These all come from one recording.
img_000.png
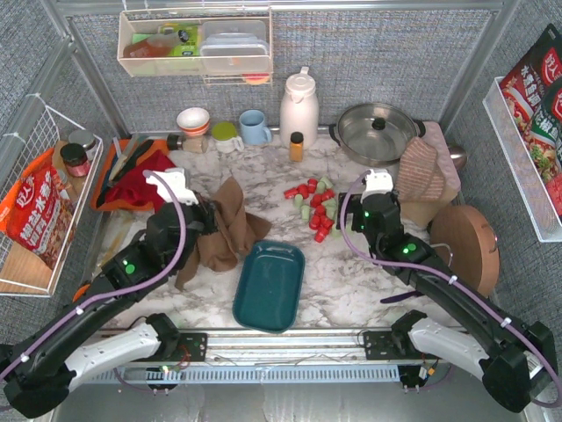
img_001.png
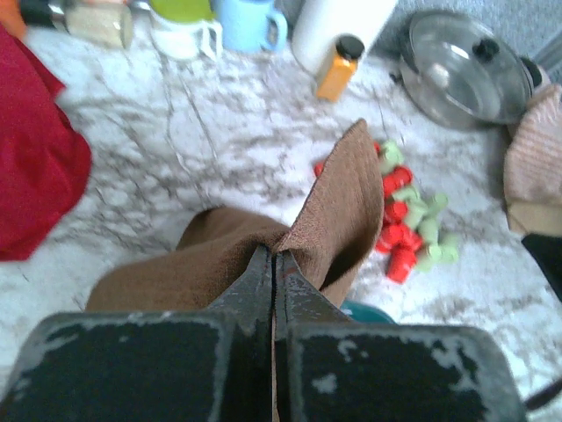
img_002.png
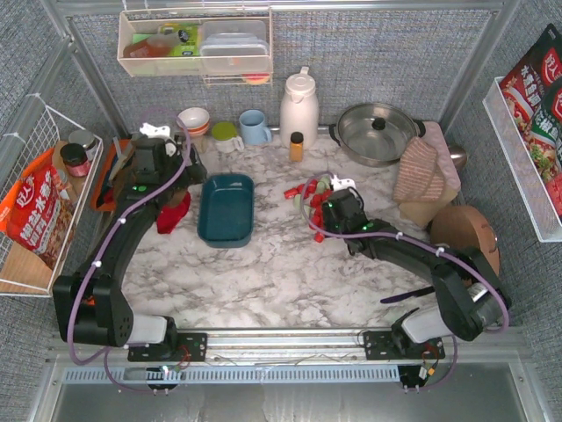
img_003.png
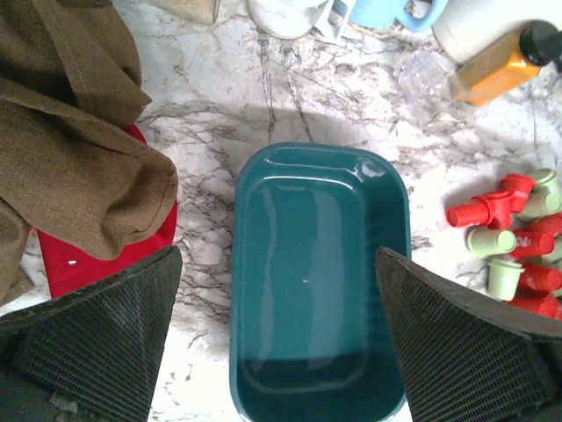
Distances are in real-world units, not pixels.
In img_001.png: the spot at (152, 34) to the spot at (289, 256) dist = 534 millimetres
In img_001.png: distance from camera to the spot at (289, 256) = 127 millimetres
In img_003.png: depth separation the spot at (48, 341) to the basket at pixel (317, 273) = 292 millimetres
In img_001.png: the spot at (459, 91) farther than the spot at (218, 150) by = 221 millimetres
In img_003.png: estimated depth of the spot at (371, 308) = 359 millimetres
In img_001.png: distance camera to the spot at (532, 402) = 484 millimetres
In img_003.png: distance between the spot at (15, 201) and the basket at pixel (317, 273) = 262 millimetres
